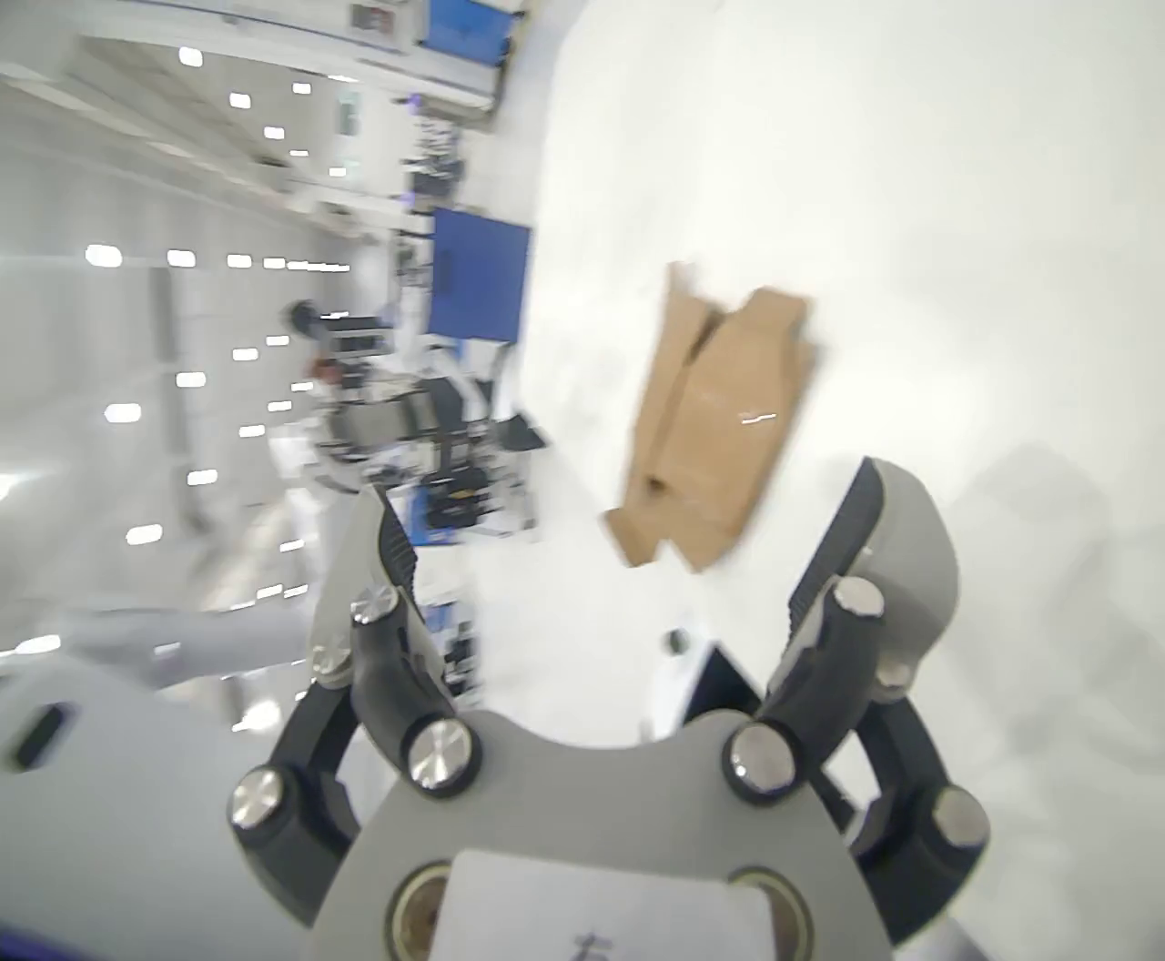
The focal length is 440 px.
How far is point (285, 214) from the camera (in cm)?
567.1
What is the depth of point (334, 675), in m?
0.075
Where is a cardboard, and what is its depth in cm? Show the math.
Location: (725, 381)
Edges: (679, 550), (743, 305)
Apparent size = sqrt((743 - 679)^2 + (550 - 305)^2) = 253 px
Physical size ≈ 15.6 cm
Distance from the camera = focal length * physical size / apparent size = 440 * 15.6 / 253 = 27.1 cm
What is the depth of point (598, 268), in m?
0.476
